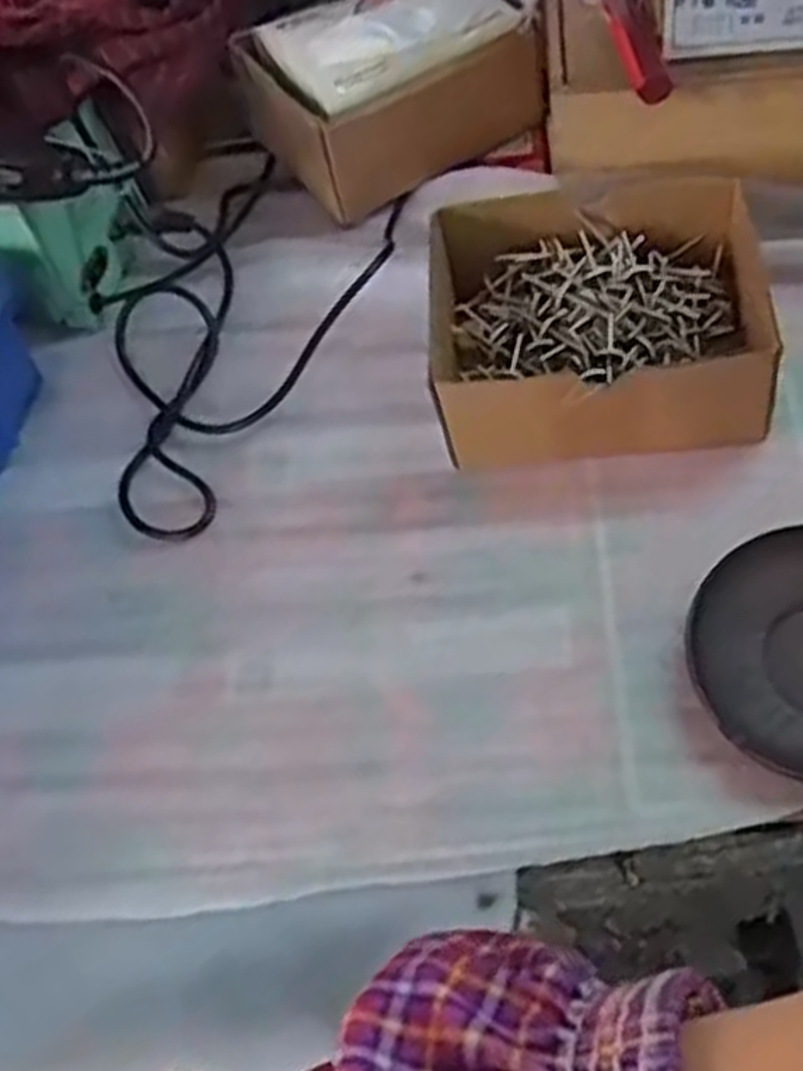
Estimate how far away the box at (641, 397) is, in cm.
54.6
